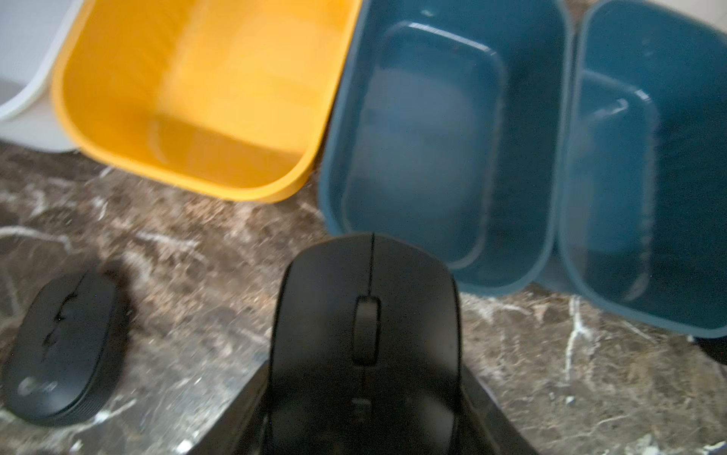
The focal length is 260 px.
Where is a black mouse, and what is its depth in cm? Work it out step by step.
Position in the image: (364, 383)
Opposite edges: (272, 343), (460, 347)
Size in pixels = sqrt((460 - 272)^2 + (347 - 343)^2) = 188 px
Actual size ≈ 5.2 cm
Depth = focal length * actual size / size in pixels = 260 * 5.2 / 188 = 7.2 cm
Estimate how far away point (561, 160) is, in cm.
18.3
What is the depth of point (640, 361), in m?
0.24
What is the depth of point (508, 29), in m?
0.23
